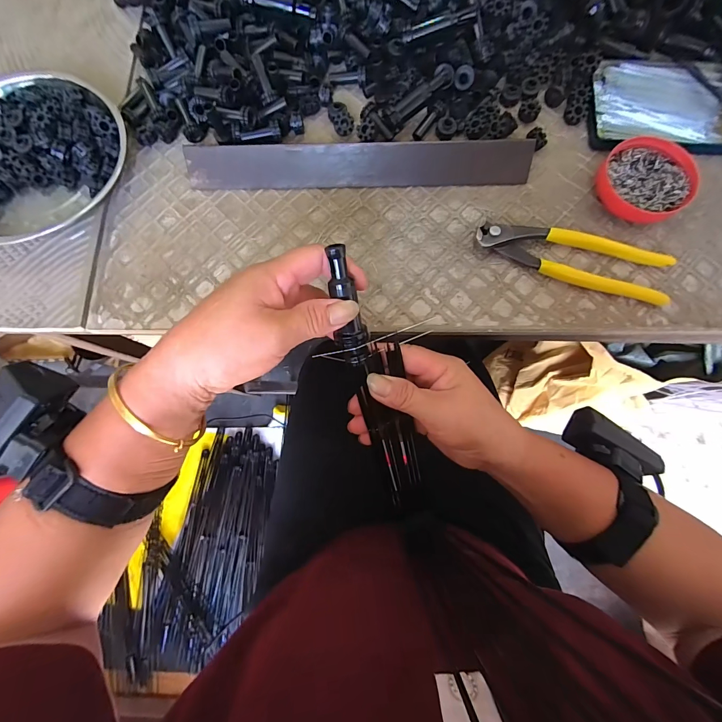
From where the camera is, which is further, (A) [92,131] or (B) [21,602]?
(A) [92,131]

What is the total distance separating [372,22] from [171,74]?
0.21 metres

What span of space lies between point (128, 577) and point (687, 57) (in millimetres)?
1505

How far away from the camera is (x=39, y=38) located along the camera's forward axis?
386 millimetres

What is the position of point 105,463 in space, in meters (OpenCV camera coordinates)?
(-0.143, 0.057, 0.194)

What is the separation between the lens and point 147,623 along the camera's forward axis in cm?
97.0

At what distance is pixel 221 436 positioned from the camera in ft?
3.44

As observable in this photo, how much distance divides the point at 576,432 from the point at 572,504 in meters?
0.07

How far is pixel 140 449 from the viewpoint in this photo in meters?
0.20

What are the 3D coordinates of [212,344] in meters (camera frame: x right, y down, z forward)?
(-0.080, -0.009, 0.187)

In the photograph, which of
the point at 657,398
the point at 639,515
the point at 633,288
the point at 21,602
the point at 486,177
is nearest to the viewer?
the point at 21,602

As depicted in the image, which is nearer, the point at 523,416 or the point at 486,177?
the point at 486,177

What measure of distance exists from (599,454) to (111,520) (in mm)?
341

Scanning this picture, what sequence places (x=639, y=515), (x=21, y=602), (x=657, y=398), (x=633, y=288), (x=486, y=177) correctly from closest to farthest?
(x=21, y=602), (x=639, y=515), (x=633, y=288), (x=486, y=177), (x=657, y=398)

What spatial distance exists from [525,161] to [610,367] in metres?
0.46

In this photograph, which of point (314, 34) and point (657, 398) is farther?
point (657, 398)

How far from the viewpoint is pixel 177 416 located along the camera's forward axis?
20.4cm

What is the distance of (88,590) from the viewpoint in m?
0.22

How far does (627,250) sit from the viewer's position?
301mm

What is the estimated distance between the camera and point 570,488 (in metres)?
0.24

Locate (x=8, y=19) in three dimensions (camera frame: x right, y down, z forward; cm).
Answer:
(-40.2, -38.9, 39.5)

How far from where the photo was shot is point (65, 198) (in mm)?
337

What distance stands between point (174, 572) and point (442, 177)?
1160mm
